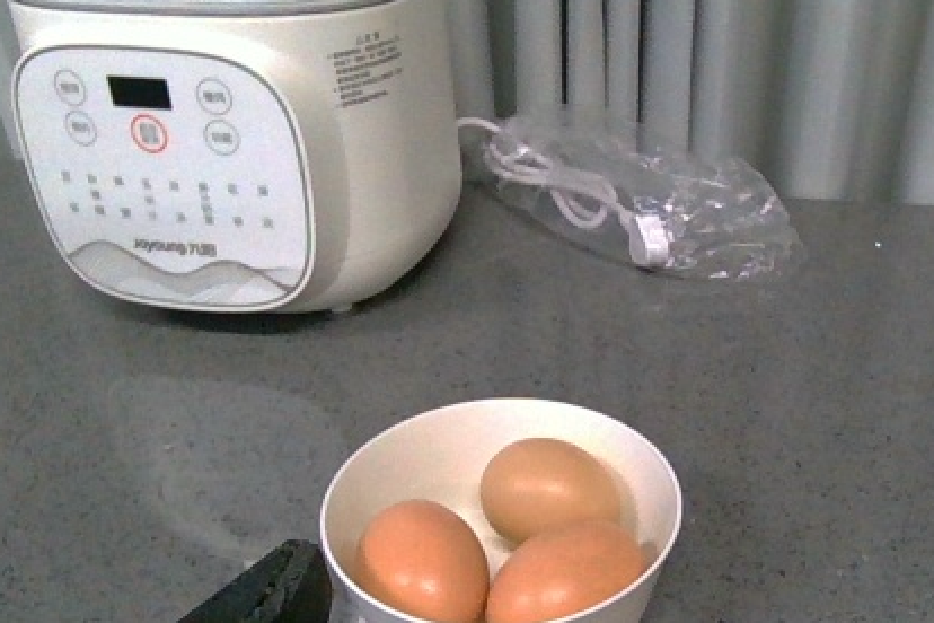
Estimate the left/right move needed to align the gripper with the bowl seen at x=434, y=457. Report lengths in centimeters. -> From here, 7.4 centimeters left.
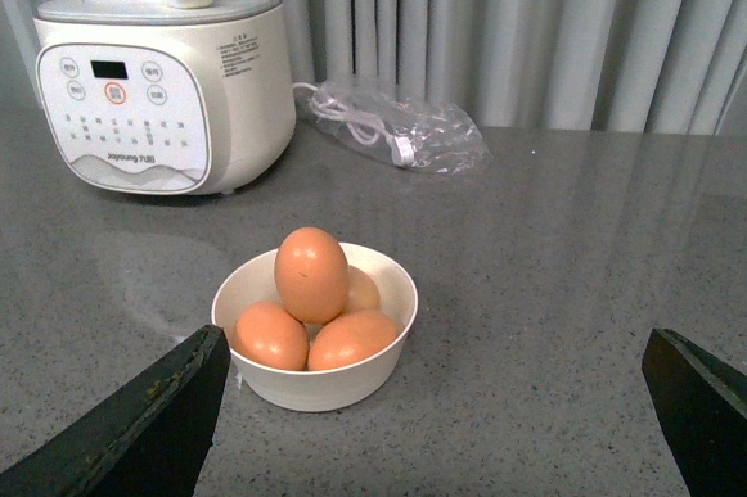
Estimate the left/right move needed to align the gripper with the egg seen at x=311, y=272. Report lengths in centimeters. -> From here, 4.9 centimeters left.
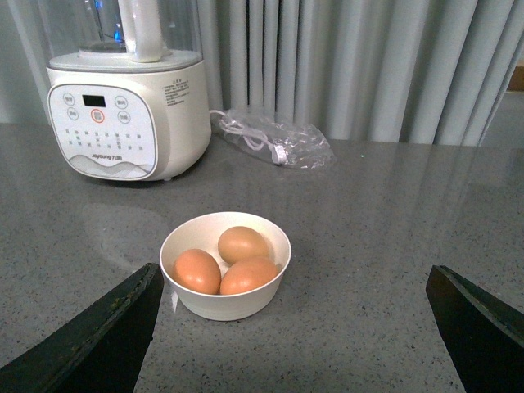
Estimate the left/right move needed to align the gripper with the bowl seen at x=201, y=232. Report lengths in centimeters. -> From here, 7.4 centimeters left.
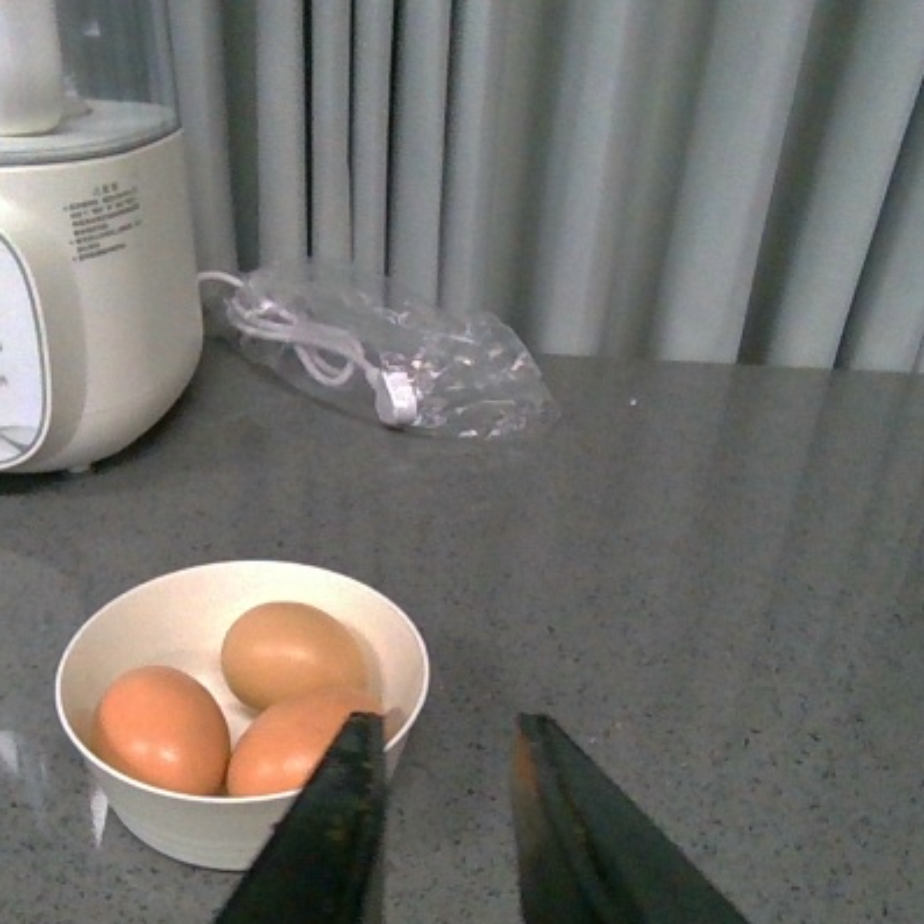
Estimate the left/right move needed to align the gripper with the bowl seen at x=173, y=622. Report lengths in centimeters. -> From here, 7.6 centimeters left.
